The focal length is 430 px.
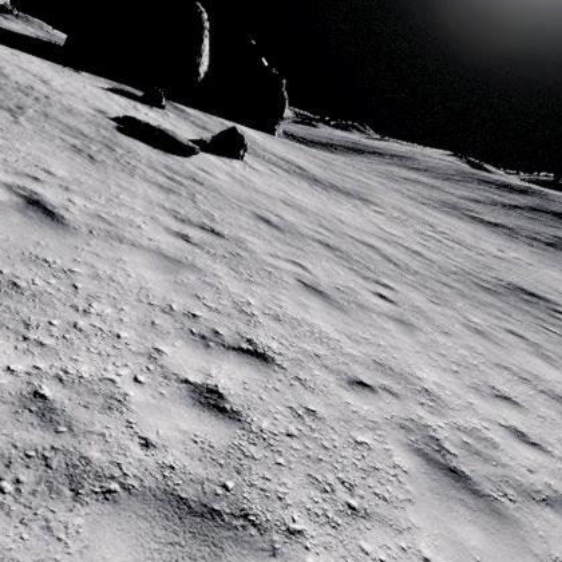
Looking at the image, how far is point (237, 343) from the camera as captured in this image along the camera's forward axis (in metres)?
4.82

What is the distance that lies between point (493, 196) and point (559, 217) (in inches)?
339

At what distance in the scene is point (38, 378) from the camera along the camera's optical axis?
3293mm

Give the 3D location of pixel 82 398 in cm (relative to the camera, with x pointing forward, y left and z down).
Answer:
(326, 140, 85)

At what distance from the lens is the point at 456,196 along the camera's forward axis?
46675mm

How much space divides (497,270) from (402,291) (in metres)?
11.8

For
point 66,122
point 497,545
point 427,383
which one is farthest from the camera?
point 66,122

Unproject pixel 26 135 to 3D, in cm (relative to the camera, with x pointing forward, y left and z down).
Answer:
(913, 491, -283)

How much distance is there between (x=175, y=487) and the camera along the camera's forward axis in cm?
282

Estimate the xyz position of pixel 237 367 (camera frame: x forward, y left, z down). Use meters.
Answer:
(4.38, 0.41, 0.87)

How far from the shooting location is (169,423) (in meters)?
3.33

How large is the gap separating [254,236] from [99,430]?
6.67 meters

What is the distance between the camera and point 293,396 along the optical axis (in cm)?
426

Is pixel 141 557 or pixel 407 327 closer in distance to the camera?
pixel 141 557

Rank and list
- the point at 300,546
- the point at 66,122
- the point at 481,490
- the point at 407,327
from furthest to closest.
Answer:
the point at 66,122 > the point at 407,327 > the point at 481,490 > the point at 300,546

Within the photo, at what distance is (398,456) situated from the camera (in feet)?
13.0

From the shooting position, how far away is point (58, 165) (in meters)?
8.22

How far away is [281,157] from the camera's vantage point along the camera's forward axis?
30.5 meters

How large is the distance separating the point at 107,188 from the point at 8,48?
17.2m

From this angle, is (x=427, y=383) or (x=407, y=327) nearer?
(x=427, y=383)

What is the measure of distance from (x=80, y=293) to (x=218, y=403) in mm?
1901

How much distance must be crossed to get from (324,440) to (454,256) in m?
17.4

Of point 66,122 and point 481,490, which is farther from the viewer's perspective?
point 66,122
